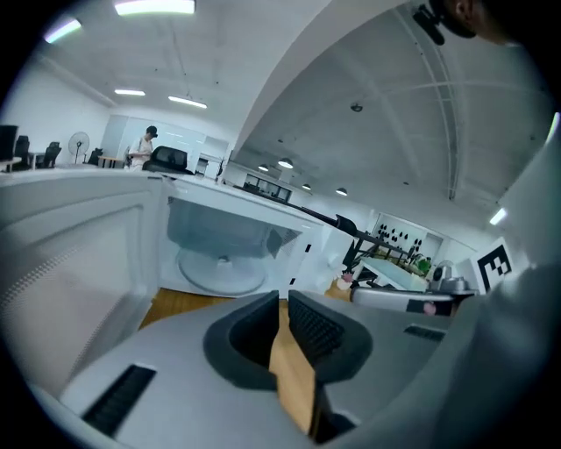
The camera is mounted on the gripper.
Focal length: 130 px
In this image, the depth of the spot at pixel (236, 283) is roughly 30.8 centimetres.
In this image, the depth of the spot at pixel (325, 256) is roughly 30.9 centimetres.
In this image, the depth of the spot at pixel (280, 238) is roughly 39.4 centimetres.
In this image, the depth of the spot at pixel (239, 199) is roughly 22.7 centimetres.
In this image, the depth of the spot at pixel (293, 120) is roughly 250.0 centimetres.
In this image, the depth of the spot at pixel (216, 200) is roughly 21.2 centimetres.
